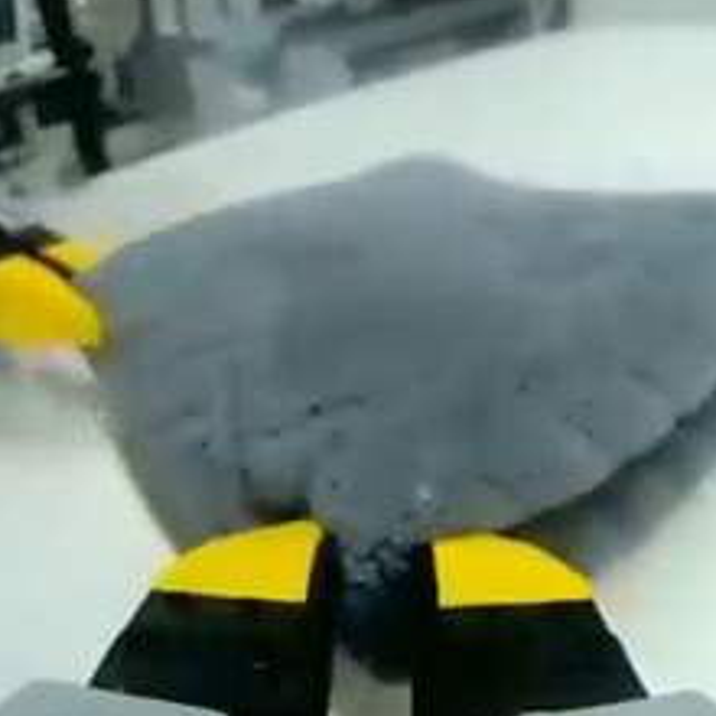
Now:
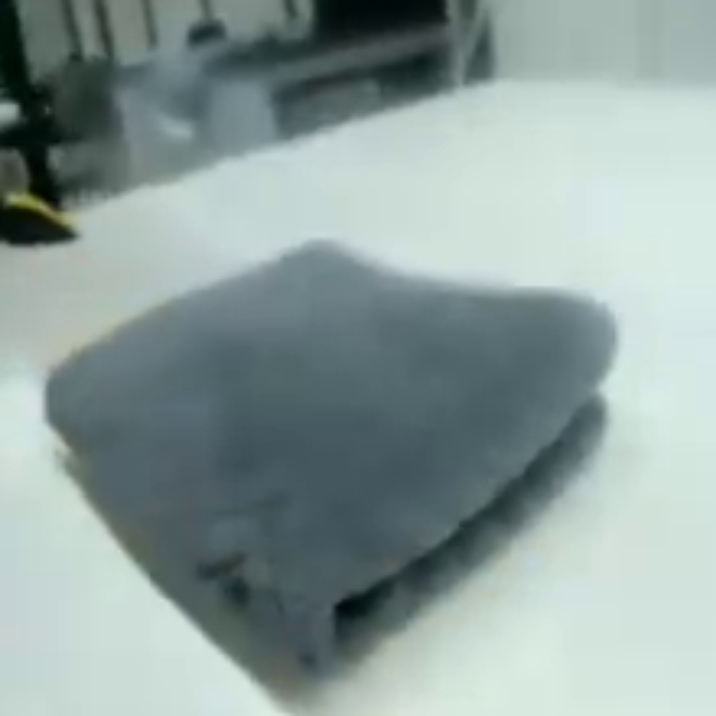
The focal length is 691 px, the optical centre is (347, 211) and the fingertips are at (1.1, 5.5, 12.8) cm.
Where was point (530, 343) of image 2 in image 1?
[695, 251]
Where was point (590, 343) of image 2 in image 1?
out of view
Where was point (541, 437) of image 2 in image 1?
out of view
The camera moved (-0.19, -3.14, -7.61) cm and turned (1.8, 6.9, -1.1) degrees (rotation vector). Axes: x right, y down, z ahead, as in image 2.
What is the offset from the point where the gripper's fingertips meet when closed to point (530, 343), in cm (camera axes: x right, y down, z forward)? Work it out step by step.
Match in image 1: (695, 251)
Lens distortion: significant, but it mostly cancels in the depth
With the camera's turn undone = (695, 251) rotated by (-1.8, -6.9, 1.1) degrees = (596, 276)
Disparity in y = 276 - 343 = -67 px
Pixels from centre = 276 - 211 = 65 px
Depth = (focal length × move down - pixels from centre × move ahead) / disparity = (691 × (-3.14) - 65 × (-7.61)) / (-67) = (-2169.74 - (-494.65)) / (-67) = -1675.09 / (-67) = 25.0 cm
Right of the camera ≈ 6.9 cm
Down from the camera ≈ 5.0 cm
From the fingertips = (right, down, depth) - fingertips = (6.9, 5.0, 25.0) - (1.1, 5.5, 12.8) = (5.8, -0.5, 12.2) cm
Between the fingers? no
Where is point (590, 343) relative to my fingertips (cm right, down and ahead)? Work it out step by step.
Match in image 1: out of view, so can't triangulate
Depth ≈ 24.7 cm
Right of the camera ≈ 9.2 cm
Down from the camera ≈ 5.0 cm
From the fingertips = (right, down, depth) - fingertips = (9.2, 5.0, 24.7) - (1.1, 5.5, 12.8) = (8.1, -0.5, 11.9) cm
Between the fingers? no
